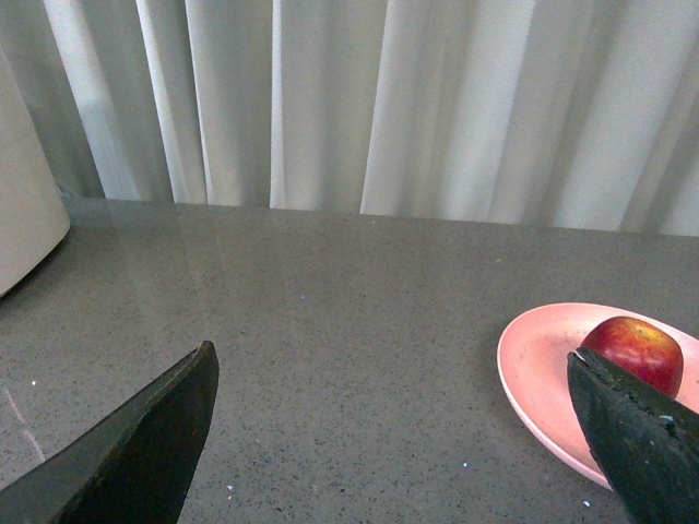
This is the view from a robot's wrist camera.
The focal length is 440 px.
Q: how far apart point 495,206 and point 421,464
(in centimetres) Leave out the unit.
A: 47.3
Q: how far apart point 522,209 and point 577,56
(in centimetres) Leave out the unit.
A: 22.6
Q: how far apart point 398,300 and point 372,486
(in centimetres) Leave out the unit.
A: 24.0
